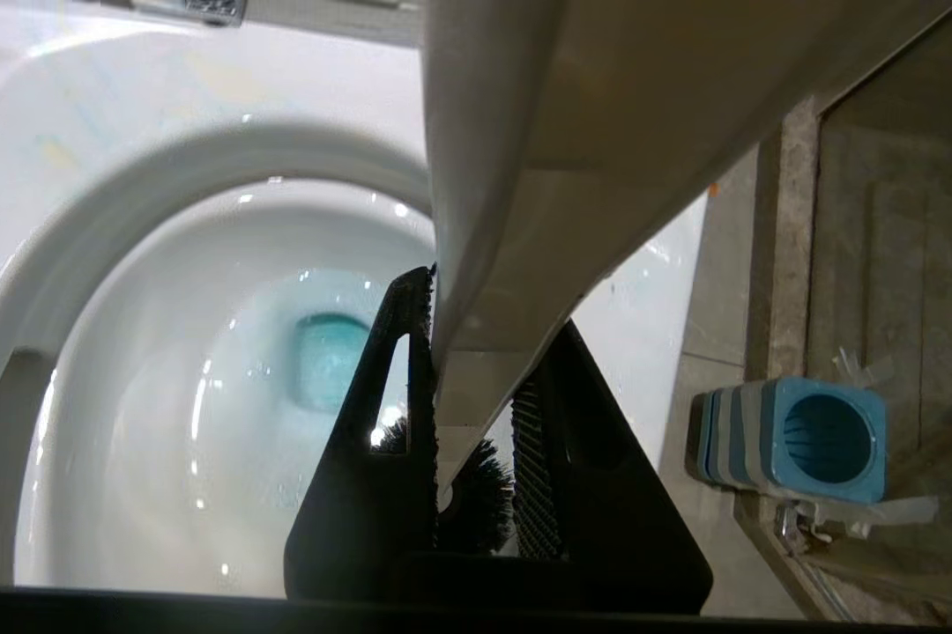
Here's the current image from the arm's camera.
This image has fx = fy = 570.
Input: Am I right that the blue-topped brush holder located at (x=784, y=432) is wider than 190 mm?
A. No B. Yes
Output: A
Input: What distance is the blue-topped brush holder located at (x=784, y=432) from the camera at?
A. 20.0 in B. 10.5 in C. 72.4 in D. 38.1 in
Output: A
